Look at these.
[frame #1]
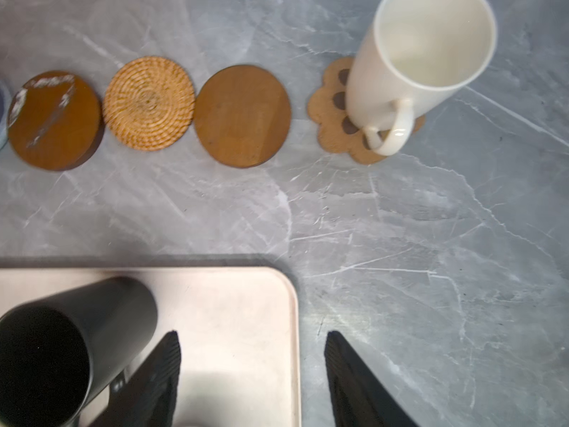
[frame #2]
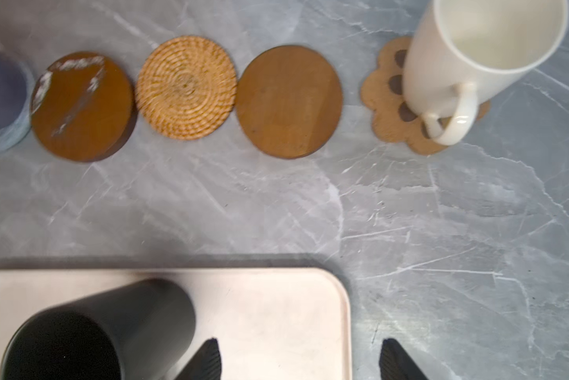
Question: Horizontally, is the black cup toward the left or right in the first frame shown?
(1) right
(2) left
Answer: (2)

